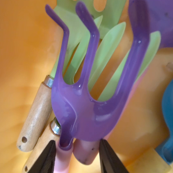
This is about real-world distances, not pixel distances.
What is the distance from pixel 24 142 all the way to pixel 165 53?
176 millimetres

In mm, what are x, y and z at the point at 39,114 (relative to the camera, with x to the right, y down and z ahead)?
(-55, 31, 121)

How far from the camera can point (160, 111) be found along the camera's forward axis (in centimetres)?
10.6

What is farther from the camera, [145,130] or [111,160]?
[145,130]

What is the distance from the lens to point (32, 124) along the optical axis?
0.401ft

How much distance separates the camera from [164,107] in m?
0.096

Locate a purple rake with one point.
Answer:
[80,109]

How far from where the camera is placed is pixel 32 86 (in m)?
0.138

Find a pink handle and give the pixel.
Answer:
[62, 163]

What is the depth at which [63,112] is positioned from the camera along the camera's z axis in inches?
3.94

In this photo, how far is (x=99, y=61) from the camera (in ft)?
0.347

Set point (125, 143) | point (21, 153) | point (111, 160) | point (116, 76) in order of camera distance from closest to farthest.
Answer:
point (111, 160) → point (116, 76) → point (125, 143) → point (21, 153)

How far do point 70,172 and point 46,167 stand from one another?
86 mm

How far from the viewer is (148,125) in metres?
0.111

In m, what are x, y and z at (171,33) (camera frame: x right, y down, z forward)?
(0.066, -0.039, 0.087)

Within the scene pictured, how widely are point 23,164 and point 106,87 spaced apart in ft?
0.519

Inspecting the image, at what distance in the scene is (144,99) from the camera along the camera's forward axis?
110mm

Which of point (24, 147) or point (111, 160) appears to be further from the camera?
point (24, 147)

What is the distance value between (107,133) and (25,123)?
3.83 inches
